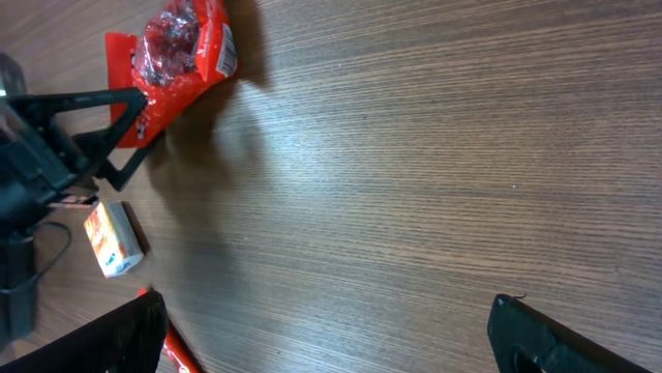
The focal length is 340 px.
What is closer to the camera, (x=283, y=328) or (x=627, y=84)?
(x=627, y=84)

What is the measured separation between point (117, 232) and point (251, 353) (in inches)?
7.87

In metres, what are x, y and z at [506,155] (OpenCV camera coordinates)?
(0.111, -0.019, 0.207)

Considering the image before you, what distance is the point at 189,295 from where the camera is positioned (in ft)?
1.163

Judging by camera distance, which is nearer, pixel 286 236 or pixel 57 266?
pixel 286 236

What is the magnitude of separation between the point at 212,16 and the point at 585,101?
263mm

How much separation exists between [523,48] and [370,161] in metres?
0.118

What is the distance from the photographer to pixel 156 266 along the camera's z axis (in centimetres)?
37.6

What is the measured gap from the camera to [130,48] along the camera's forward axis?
0.317m

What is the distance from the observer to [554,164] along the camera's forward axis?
19.6cm

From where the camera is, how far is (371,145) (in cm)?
24.7

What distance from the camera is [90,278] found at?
44.3 cm

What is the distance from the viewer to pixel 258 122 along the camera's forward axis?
0.964 feet

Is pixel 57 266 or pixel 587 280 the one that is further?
pixel 57 266

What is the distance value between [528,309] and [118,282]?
0.463 metres

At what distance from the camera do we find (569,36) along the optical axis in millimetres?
187

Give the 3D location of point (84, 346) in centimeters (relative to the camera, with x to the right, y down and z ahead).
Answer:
(-4.7, 3.1, 6.4)

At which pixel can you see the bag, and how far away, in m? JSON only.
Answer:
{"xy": [170, 62], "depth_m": 0.276}
